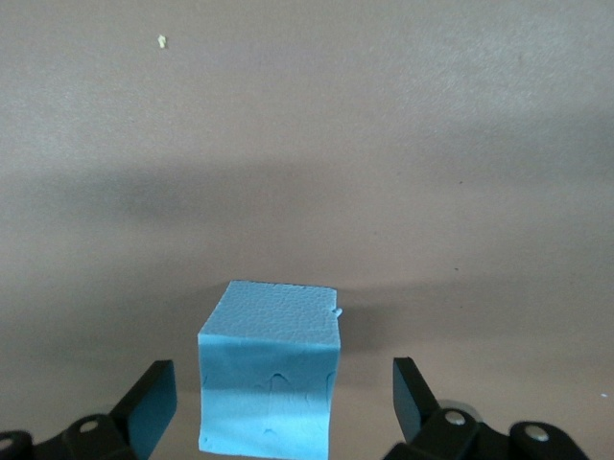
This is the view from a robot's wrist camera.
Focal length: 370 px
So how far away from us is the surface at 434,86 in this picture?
17.4 cm
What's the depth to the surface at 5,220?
20.2 cm
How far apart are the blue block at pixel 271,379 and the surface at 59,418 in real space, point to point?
18.3 cm
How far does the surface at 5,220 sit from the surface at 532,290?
29.1 cm
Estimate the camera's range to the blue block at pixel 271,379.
14.8 cm
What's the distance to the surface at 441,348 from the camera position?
21.2 cm
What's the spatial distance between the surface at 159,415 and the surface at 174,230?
9.6 cm
